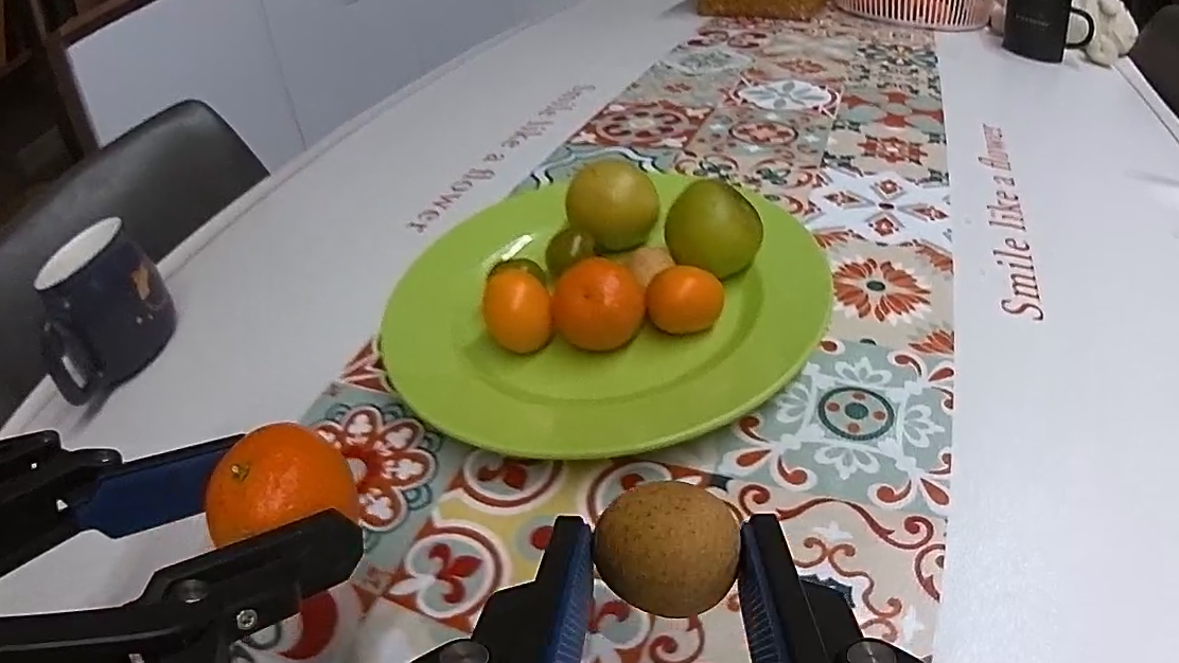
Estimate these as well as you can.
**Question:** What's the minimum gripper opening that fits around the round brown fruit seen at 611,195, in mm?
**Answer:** roughly 50 mm

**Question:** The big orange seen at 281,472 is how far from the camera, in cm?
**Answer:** roughly 13.0 cm

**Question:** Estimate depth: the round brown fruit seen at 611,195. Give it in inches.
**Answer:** roughly 13.0 in

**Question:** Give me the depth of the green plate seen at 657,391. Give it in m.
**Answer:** roughly 0.272 m

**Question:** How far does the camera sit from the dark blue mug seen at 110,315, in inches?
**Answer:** roughly 11.7 in

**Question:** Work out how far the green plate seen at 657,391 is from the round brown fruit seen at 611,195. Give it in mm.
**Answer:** roughly 116 mm

